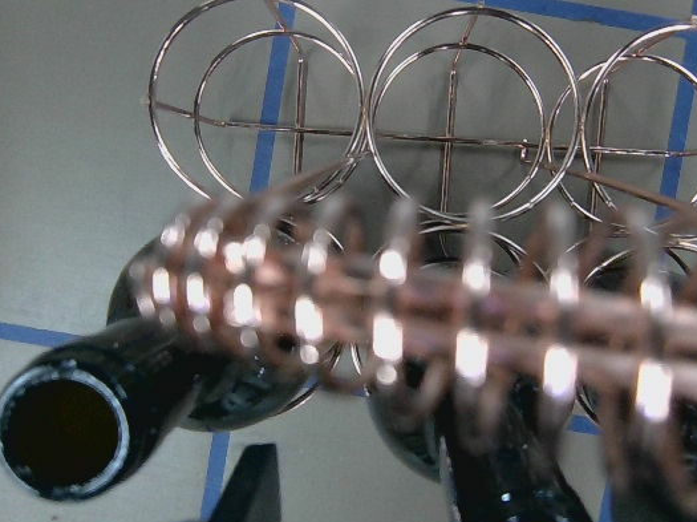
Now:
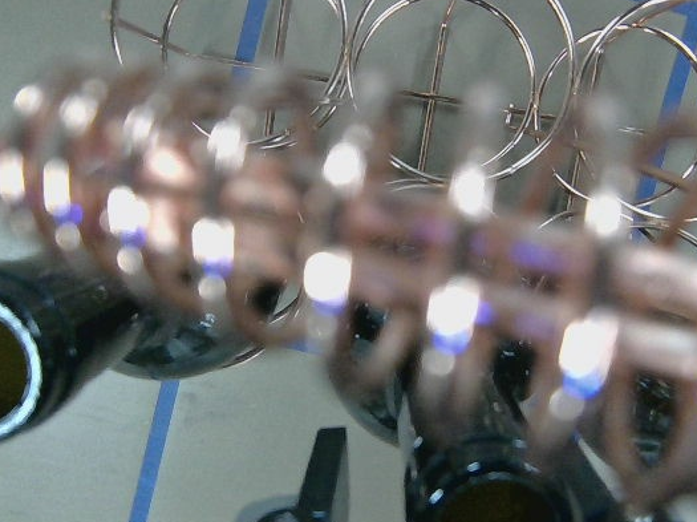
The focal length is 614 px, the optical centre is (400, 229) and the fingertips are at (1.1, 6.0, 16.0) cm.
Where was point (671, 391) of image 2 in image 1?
out of view
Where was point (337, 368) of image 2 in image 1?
[393, 404]
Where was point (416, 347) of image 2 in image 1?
[450, 384]
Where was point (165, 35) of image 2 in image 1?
[196, 109]
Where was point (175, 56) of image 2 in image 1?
[207, 127]
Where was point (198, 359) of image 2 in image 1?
[252, 409]
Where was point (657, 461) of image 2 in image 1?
out of view
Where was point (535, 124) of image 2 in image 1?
[549, 156]
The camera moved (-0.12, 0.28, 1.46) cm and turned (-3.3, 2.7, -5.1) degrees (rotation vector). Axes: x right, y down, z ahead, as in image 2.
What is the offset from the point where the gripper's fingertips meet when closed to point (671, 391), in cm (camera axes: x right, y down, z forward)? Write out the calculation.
Match in image 1: out of view, so can't triangulate
Estimated depth ≈ 18.4 cm
Right of the camera = (x − centre x) × depth ÷ focal length = (671 − 400) × 18.4 ÷ 614 = 8.1 cm
Down from the camera = (y − centre y) × depth ÷ focal length = (391 − 229) × 18.4 ÷ 614 = 4.9 cm
Offset = (right, down, depth) − fingertips = (8.1, 4.9, 18.4) − (1.1, 6.0, 16.0) = (7.0, -1.1, 2.4) cm
Between the fingers? no
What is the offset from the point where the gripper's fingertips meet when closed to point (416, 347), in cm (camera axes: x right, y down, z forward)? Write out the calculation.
Match in image 1: (450, 384)
Lens distortion: small
Corrected for the turn = (450, 384) rotated by (3.3, -2.7, 5.1) degrees = (408, 349)
Parallax in x = 408 − 416 = -8 px, too small to triangulate
Estimated depth ≈ 17.4 cm
Right of the camera = (x − centre x) × depth ÷ focal length = (416 − 400) × 17.4 ÷ 614 = 0.5 cm
Down from the camera = (y − centre y) × depth ÷ focal length = (347 − 229) × 17.4 ÷ 614 = 3.3 cm
Offset = (right, down, depth) − fingertips = (0.5, 3.3, 17.4) − (1.1, 6.0, 16.0) = (-0.6, -2.7, 1.4) cm
Between the fingers? no
